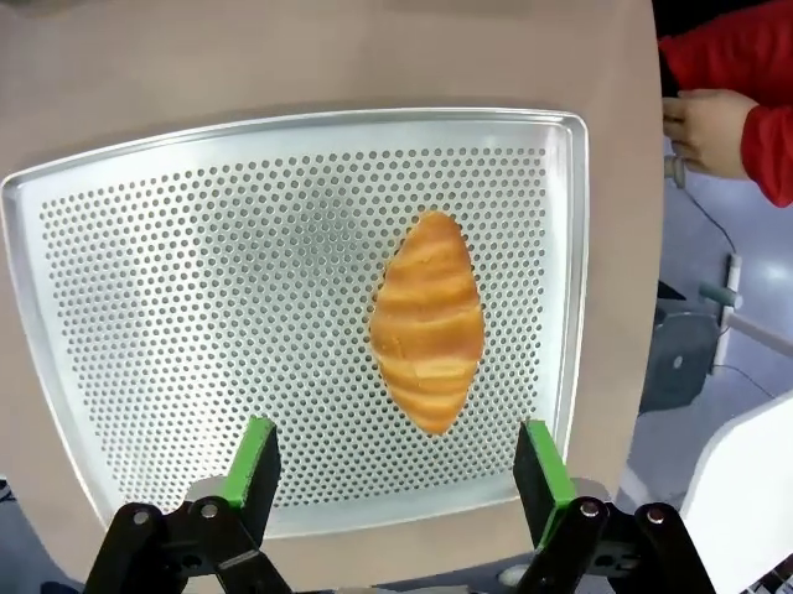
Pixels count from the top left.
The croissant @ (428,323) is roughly 0.068 meters across.
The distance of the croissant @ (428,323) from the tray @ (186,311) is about 0.156 meters.
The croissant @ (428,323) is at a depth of 0.254 meters.
